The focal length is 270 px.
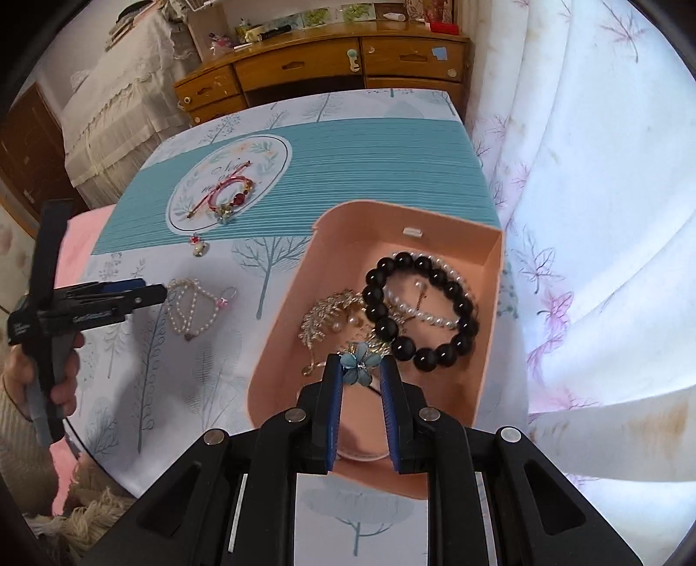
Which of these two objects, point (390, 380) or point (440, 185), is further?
point (440, 185)

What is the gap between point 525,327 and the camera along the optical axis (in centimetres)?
43.2

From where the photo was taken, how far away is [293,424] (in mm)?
74

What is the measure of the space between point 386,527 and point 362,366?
0.423 ft

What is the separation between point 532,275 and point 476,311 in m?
0.257

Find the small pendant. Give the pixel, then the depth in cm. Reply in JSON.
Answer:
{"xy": [199, 244], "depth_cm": 25.3}

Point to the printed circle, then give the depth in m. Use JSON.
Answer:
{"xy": [270, 148], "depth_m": 0.325}

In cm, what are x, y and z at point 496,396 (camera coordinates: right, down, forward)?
(9.9, 7.1, 16.6)

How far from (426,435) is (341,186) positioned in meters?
0.257

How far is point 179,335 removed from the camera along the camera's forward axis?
0.705 ft

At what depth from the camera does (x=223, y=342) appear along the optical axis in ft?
0.680

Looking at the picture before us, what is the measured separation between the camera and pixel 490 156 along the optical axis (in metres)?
0.533

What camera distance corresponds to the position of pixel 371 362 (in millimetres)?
127

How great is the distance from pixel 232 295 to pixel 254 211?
103mm

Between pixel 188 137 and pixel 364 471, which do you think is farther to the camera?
pixel 188 137

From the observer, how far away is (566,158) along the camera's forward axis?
20.1 centimetres

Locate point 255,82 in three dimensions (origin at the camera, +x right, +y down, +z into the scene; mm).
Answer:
(-403, -837, 719)

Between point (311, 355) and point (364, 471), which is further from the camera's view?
point (311, 355)

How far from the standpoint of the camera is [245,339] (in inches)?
8.14
